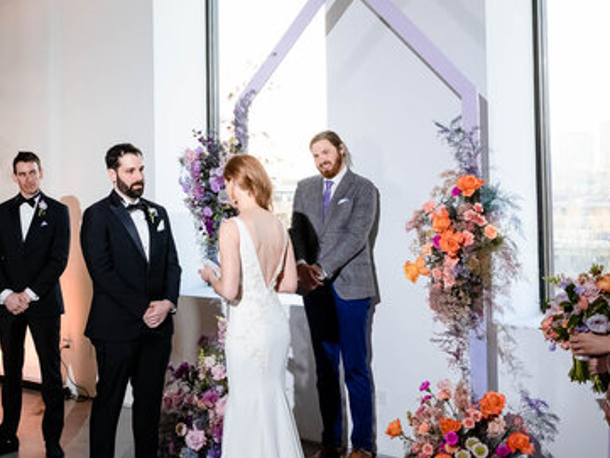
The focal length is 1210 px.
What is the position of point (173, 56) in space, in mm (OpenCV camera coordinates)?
(-895, -1177, 8176)

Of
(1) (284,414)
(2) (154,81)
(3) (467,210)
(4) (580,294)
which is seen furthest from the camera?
(2) (154,81)

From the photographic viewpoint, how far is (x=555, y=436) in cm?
622

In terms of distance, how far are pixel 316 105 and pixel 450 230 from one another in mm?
2199

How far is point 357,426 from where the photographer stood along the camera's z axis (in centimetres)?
666

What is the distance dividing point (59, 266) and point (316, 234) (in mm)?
1526

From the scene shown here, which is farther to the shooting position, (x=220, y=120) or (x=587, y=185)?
(x=220, y=120)

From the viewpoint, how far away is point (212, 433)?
6619mm

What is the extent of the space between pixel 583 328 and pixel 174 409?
11.7 ft

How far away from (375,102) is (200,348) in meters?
1.73

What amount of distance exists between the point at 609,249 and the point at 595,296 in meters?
3.00

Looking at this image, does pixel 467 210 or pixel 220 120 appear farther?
pixel 220 120

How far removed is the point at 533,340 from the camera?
20.6 ft

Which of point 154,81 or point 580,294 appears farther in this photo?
point 154,81

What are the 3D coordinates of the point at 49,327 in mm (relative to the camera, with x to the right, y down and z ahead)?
(-1495, 581, 7037)

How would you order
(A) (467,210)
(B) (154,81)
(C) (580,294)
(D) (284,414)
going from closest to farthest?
(C) (580,294) < (D) (284,414) < (A) (467,210) < (B) (154,81)

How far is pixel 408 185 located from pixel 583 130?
95 centimetres

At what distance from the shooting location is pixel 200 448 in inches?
260

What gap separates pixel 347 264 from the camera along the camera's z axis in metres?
6.62

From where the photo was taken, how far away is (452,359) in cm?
648

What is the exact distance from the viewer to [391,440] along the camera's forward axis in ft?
22.5

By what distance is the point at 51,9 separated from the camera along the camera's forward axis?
8.57 meters

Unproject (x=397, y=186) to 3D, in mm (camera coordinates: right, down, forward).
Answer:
(494, -237, 6738)
